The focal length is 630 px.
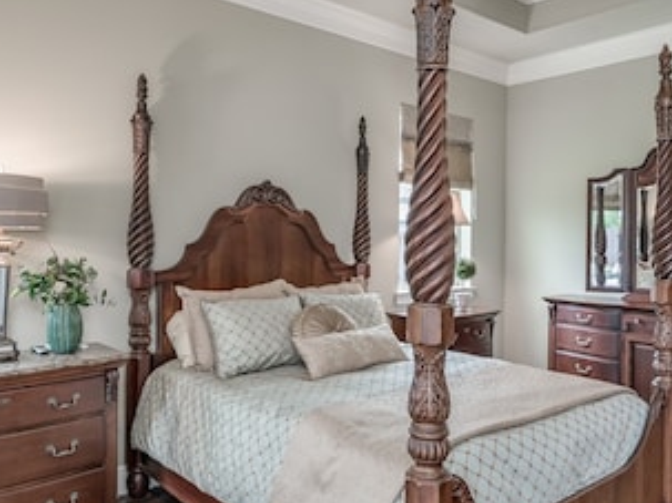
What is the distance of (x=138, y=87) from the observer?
11.2 ft

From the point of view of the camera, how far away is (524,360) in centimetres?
545

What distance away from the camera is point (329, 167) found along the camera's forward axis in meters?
4.37

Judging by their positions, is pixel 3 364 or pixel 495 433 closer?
pixel 495 433

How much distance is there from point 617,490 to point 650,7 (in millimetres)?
3262

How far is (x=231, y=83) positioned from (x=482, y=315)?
2.35m

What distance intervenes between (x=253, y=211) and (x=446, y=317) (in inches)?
94.1

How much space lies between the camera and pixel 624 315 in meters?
4.31

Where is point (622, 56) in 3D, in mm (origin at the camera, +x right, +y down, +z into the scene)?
(2244, -1527, 4831)

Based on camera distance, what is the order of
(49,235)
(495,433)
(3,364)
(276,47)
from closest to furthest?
(495,433), (3,364), (49,235), (276,47)

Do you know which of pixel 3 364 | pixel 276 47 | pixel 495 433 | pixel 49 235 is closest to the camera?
pixel 495 433

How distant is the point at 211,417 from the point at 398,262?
94.7 inches

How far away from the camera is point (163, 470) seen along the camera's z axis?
3242 millimetres

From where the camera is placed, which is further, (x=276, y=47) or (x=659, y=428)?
(x=276, y=47)

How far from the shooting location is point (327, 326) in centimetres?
325

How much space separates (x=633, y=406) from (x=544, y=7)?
3195mm

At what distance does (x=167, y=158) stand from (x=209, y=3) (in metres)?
0.97

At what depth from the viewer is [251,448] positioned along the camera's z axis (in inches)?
97.1

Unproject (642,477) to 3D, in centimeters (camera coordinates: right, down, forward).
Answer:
(131, 97, 263)

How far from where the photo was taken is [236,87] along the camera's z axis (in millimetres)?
3872

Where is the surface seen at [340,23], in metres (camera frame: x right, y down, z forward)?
(0.04, -1.59, 4.37)

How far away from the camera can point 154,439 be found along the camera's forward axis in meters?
3.18

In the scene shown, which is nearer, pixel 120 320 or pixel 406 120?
pixel 120 320
